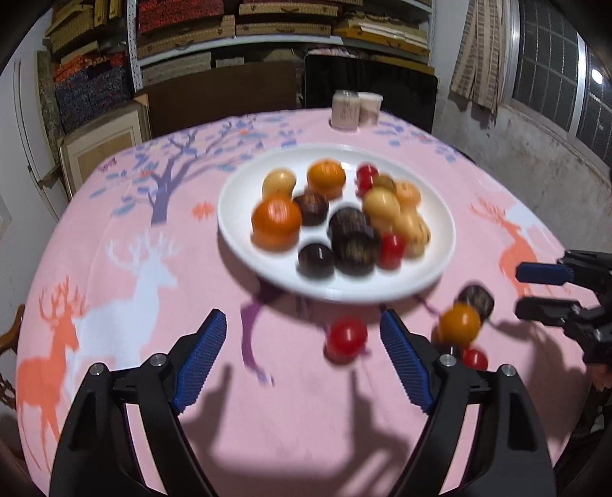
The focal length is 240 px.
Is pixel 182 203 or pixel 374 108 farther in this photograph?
pixel 374 108

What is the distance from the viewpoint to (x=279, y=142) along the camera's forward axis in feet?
1.376

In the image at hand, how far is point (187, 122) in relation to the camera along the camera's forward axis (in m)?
1.030

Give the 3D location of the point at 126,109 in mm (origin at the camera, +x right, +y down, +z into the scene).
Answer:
(-931, -752, 800)

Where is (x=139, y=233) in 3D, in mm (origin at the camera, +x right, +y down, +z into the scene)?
(-202, -23, 240)

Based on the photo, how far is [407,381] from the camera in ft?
0.250

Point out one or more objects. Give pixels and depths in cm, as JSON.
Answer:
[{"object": "pink tablecloth", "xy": [114, 267], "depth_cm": 20.0}, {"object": "white plate", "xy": [439, 244], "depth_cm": 21.3}]

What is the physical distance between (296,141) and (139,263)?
35.5cm

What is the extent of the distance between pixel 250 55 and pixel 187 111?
1.592 feet

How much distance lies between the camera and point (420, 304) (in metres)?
0.190

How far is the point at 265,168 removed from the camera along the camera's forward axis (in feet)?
0.957

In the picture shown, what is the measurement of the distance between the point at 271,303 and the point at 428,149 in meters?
0.481

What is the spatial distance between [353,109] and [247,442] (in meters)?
0.577

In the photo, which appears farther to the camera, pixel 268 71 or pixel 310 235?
pixel 268 71

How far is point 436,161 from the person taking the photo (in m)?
0.400

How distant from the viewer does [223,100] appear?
1.031 meters

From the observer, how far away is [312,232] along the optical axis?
0.238m

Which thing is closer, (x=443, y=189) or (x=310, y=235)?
(x=310, y=235)
